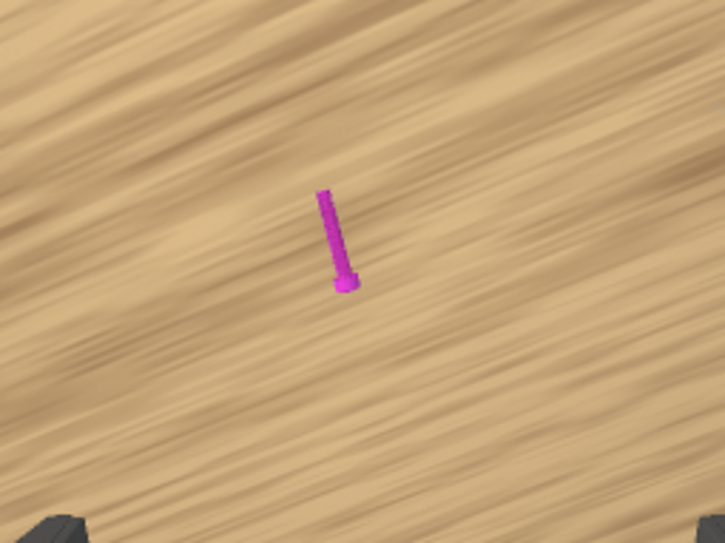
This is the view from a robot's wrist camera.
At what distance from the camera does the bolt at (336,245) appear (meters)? Approx. 0.158m
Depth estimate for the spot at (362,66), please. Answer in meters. Approx. 0.155m
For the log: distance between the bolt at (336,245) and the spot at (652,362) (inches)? Approx. 3.4in
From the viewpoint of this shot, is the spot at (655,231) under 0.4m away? Yes
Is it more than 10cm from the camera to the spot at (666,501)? Yes
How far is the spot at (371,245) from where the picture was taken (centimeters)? Approx. 16.3cm
